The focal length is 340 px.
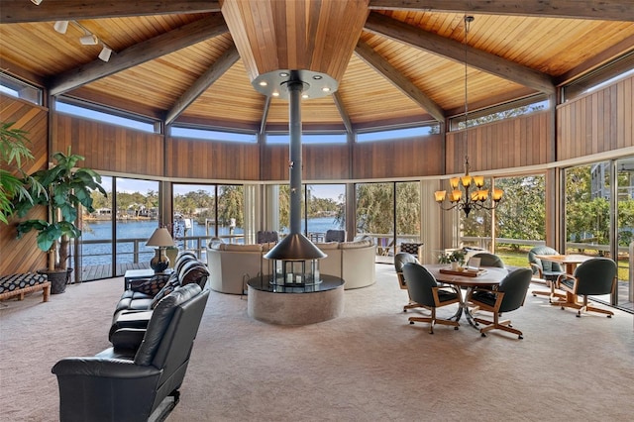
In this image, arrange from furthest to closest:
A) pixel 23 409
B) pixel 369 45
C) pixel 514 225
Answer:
1. pixel 514 225
2. pixel 369 45
3. pixel 23 409

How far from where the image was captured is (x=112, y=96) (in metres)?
7.80

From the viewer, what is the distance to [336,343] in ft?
12.8

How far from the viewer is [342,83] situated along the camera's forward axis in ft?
25.9

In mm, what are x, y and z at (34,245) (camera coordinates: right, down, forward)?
(-5360, 648, 6387)

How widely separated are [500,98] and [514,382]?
6.75 m

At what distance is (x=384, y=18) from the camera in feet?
16.6

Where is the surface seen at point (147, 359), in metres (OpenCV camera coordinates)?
(-1.13, 0.98, 2.23)

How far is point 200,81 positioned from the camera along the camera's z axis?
7.19 metres

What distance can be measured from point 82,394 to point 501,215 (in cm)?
812

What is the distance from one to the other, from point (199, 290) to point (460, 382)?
2.38m

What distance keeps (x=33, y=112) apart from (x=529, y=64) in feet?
30.7

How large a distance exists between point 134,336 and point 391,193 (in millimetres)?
7994

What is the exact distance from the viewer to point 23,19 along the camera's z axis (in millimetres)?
3977

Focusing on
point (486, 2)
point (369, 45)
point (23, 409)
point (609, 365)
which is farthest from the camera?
point (369, 45)

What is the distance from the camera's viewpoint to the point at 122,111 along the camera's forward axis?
806 cm

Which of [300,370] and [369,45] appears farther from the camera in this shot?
[369,45]

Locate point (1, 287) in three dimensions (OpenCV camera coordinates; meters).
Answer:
(-4.79, 1.16, 5.11)

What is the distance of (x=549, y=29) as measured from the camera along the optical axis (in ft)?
16.9

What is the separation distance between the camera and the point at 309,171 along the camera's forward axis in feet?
32.7

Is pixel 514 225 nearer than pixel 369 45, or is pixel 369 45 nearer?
pixel 369 45

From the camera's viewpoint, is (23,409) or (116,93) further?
(116,93)

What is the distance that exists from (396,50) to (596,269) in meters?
4.80
